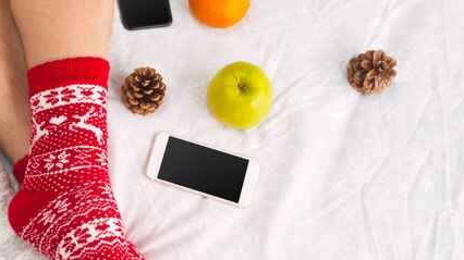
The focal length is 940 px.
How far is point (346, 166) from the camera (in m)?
1.21
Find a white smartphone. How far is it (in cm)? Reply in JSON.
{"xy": [203, 170], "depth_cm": 119.8}
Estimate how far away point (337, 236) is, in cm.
118.4
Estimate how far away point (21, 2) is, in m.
1.11
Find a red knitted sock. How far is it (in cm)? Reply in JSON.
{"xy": [81, 201], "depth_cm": 106.9}
